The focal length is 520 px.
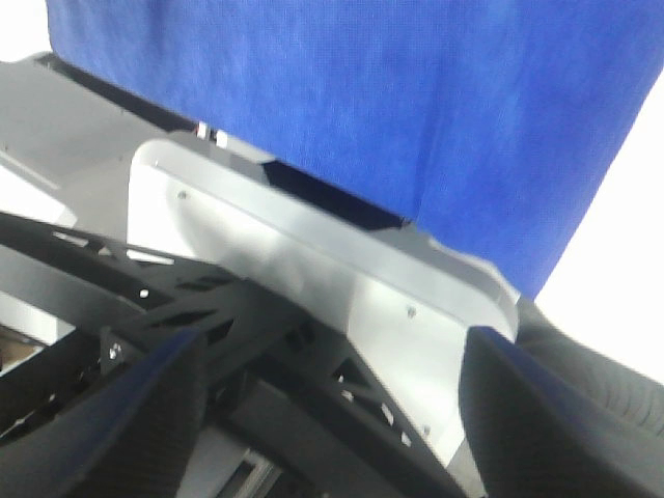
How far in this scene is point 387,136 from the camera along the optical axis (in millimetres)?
255

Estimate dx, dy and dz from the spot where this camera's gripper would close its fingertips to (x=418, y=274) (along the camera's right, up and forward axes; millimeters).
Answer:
(74, -6, 323)

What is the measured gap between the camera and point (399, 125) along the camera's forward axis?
0.249 m

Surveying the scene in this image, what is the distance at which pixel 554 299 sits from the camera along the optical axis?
254 millimetres

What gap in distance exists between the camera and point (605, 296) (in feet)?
0.798

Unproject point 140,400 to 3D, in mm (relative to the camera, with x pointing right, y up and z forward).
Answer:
(-31, -27, 84)

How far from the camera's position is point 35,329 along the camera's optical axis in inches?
19.71

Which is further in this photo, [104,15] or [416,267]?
[416,267]

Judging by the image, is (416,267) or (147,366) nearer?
(147,366)

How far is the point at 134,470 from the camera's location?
81mm

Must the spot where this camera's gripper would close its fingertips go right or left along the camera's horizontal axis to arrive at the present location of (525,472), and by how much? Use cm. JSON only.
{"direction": "right", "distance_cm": 3.2}

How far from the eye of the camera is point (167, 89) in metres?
0.304

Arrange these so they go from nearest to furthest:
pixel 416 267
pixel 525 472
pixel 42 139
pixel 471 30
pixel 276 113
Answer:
pixel 525 472 < pixel 471 30 < pixel 276 113 < pixel 416 267 < pixel 42 139

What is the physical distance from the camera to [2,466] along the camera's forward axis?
2.63 inches

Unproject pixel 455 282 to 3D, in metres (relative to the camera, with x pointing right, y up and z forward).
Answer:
(0.104, -0.043, 0.437)

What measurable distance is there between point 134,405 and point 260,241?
414 millimetres

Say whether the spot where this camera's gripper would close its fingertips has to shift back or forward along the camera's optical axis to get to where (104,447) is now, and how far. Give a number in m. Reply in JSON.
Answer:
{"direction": "back", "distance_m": 0.049}

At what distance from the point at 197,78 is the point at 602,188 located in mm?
213

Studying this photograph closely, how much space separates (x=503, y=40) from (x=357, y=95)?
71 mm

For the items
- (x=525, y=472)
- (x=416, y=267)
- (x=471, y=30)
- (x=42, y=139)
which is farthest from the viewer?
(x=42, y=139)

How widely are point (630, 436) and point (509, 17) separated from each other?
0.180 metres

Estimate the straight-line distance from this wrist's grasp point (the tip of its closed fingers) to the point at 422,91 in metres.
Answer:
0.156

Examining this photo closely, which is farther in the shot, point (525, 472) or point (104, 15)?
point (104, 15)

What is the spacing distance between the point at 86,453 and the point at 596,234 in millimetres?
224

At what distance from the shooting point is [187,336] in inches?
4.32

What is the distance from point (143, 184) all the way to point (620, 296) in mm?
451

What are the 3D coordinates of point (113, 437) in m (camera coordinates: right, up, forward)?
(-0.031, -0.029, 0.074)
